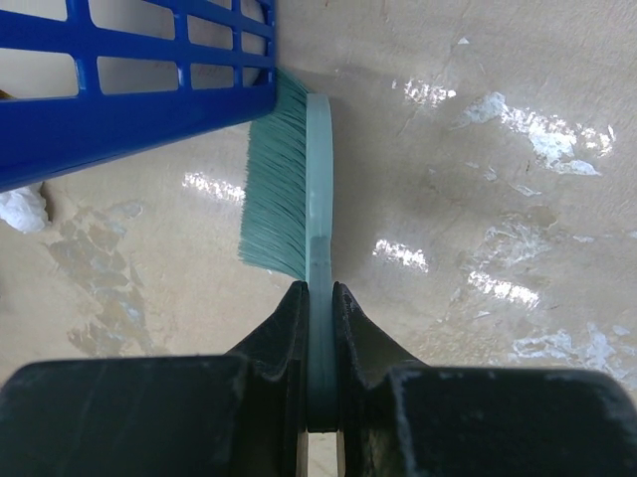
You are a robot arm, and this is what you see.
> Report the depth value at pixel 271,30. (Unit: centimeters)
20.2 cm
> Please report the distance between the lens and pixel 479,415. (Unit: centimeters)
3.1 cm
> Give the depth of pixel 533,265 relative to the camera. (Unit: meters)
0.211 m
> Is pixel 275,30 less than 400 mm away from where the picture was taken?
yes
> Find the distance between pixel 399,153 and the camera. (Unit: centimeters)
21.5 cm
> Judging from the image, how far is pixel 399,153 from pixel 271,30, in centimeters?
9.3 cm
